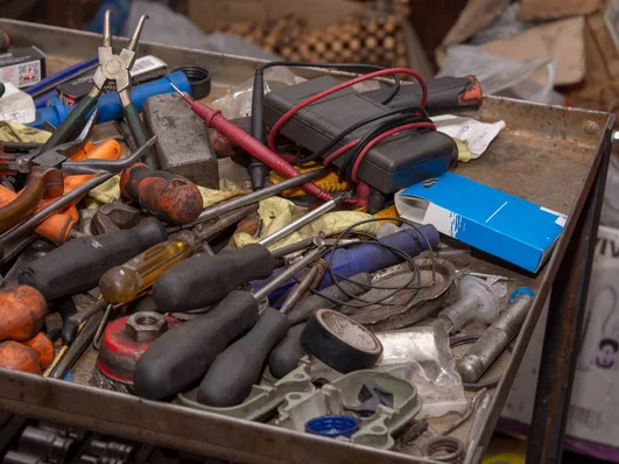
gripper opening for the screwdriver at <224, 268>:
1.1 inches
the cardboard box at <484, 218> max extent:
5.7 inches
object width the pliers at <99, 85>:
2.6 inches
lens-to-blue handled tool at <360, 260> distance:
45.0 inches
